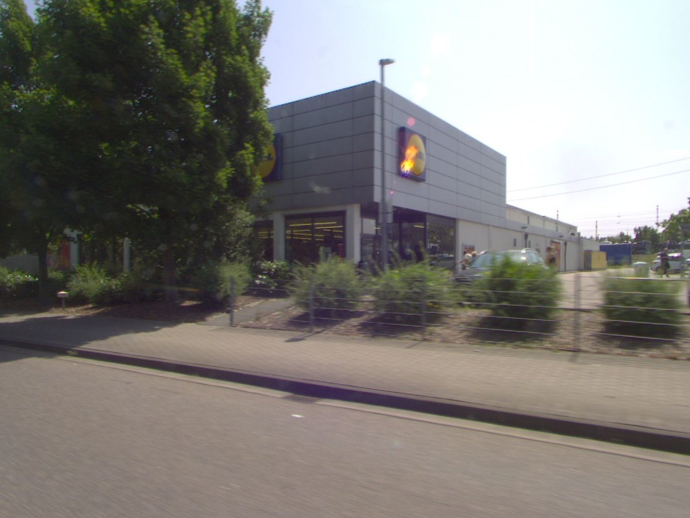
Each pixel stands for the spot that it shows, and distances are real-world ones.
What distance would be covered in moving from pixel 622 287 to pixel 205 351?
6.90 meters

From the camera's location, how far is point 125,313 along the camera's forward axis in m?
14.1

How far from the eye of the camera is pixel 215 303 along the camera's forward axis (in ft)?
43.9

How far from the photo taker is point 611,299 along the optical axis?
24.9ft

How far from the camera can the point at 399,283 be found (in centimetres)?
926

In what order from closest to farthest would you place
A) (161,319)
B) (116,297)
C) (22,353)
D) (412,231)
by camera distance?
(22,353) < (161,319) < (116,297) < (412,231)

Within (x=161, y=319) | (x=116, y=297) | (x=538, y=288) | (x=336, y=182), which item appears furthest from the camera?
(x=336, y=182)

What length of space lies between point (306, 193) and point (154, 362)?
13769mm

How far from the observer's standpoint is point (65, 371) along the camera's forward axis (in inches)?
293

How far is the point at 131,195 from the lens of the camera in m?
12.4

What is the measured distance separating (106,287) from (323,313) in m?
9.10

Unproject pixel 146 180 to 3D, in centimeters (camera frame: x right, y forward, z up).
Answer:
(-489, 1199, 187)

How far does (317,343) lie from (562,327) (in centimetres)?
436

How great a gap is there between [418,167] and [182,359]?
15231 mm

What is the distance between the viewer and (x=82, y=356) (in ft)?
28.4

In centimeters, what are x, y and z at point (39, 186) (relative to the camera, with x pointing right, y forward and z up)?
(-727, 1171, 165)

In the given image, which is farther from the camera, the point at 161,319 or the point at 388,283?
the point at 161,319

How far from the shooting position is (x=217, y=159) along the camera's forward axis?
1311cm

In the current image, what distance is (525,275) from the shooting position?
8558 millimetres

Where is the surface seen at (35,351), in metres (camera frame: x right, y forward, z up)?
(-5.97, 9.44, -1.71)

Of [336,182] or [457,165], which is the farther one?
[457,165]

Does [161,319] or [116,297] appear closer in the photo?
[161,319]

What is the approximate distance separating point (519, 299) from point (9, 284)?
2208 centimetres
